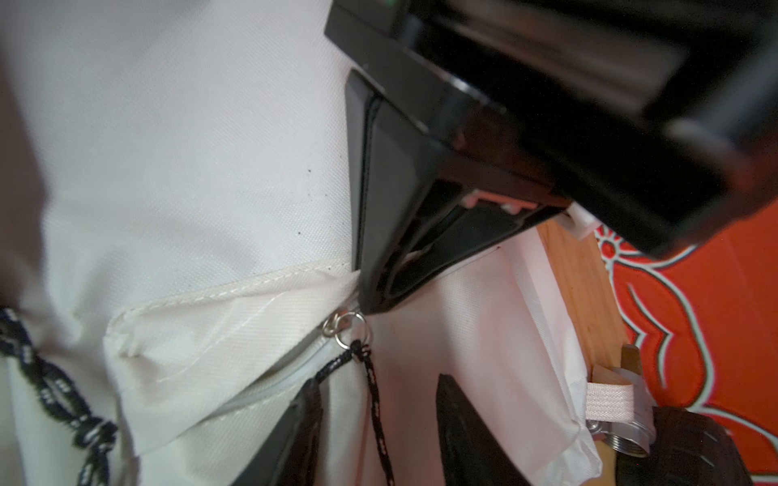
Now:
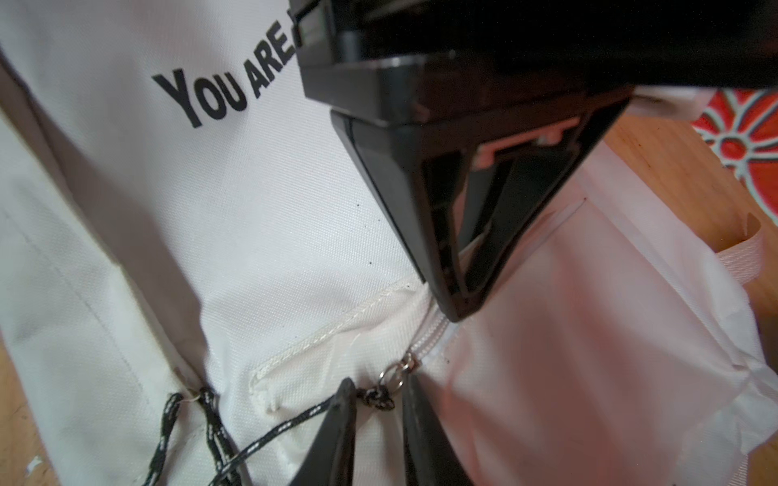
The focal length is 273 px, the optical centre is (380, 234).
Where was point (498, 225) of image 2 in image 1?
moved
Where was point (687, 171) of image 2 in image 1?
[582, 252]
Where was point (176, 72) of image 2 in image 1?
out of view
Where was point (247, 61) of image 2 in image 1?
out of view
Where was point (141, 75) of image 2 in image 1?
out of view
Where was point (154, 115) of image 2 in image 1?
out of view
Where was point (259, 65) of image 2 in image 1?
out of view
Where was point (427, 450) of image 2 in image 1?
on the gripper
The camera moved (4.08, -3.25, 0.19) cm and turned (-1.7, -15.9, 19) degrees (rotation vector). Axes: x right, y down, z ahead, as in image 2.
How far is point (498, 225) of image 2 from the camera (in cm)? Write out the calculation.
Same point in image 1: it moved, so can't triangulate
Depth ≈ 9.1 cm
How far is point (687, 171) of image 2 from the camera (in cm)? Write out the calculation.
Same point in image 1: (582, 252)
Lens distortion: small
Without the rotation = (582, 252) rotated by (1.7, 15.9, -19) degrees = (725, 145)
Parallax in x = 725 − 687 = 38 px
Pixels from centre = 725 − 380 = 345 px
Depth = (focal length × move right − pixels from centre × move ahead) ÷ parallax = (273 × 4.08 − 345 × 0.19) ÷ 38 = (1113.84 − 65.55) ÷ 38 = 1048.29 ÷ 38 = 27.6 cm
